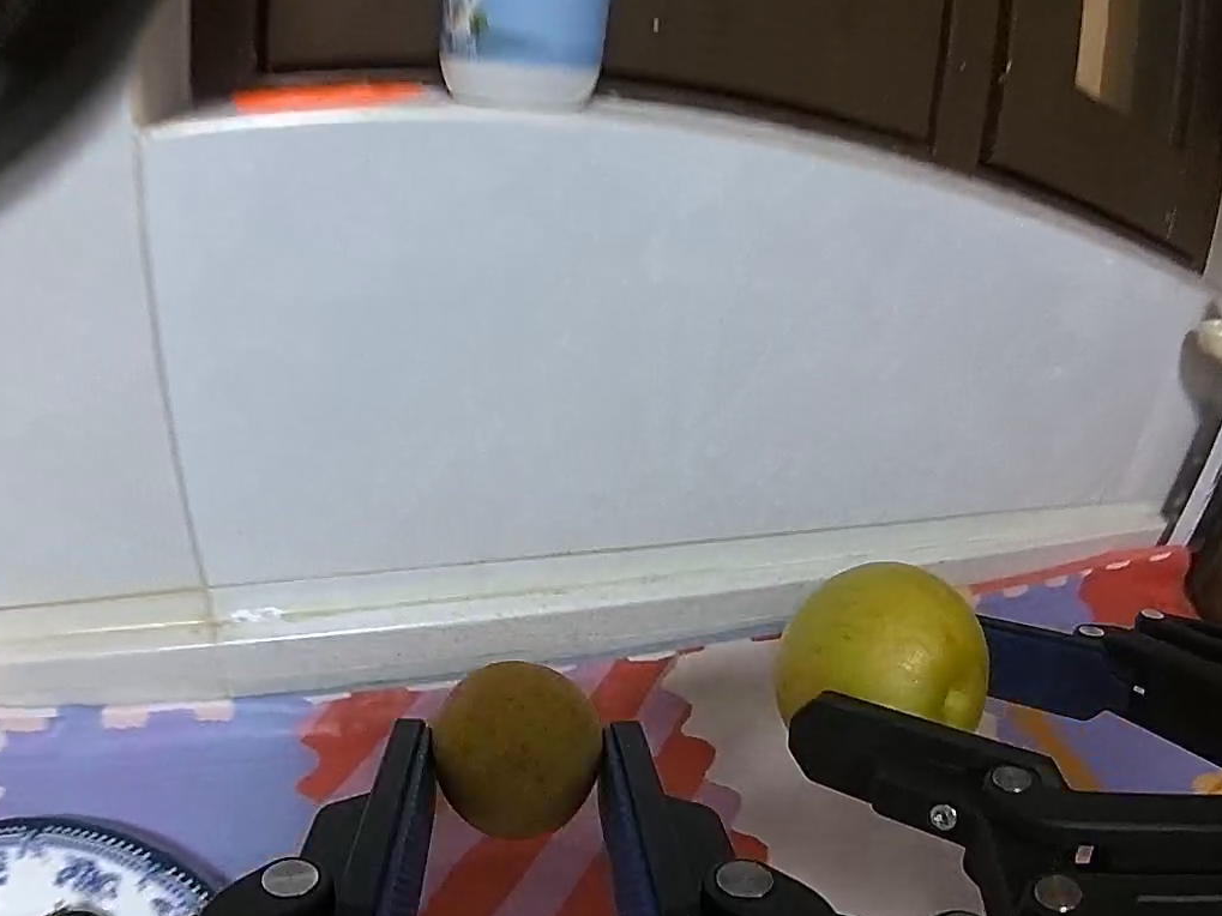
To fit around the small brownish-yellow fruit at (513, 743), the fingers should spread 2.6 cm.
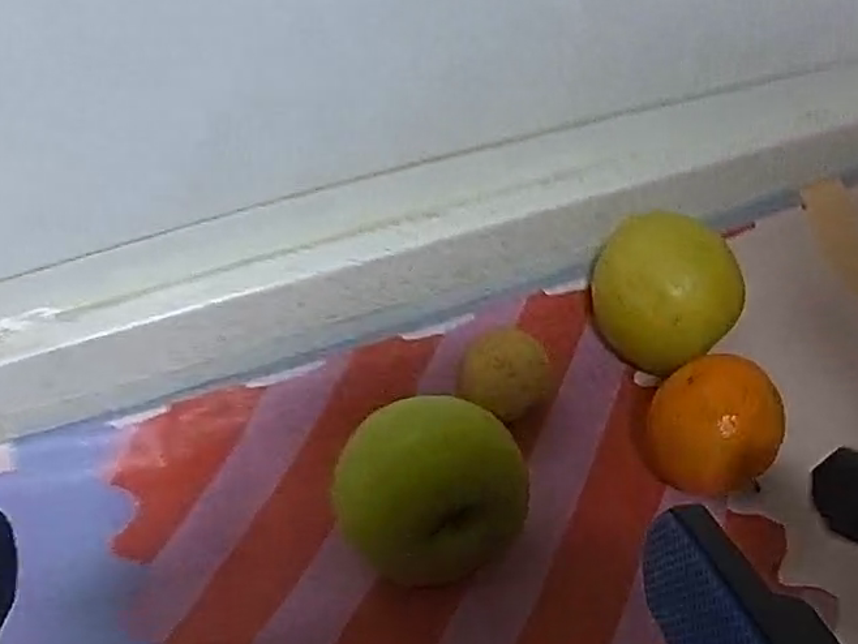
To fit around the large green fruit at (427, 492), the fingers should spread 4.6 cm.
